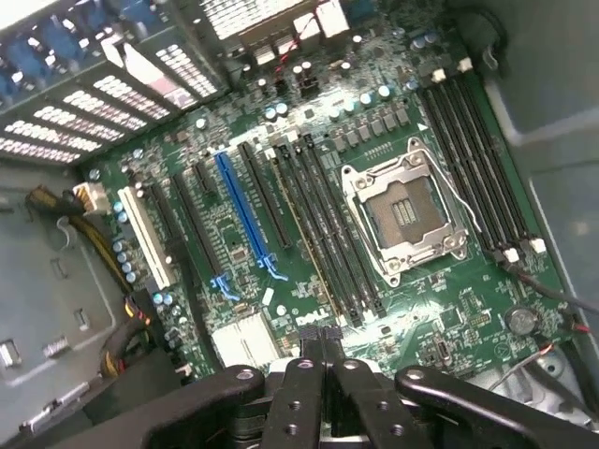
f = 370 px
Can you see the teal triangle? no
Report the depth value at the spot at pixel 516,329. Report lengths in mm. 284 millimeters
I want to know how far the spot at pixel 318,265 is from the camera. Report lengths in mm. 295 millimeters
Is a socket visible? yes
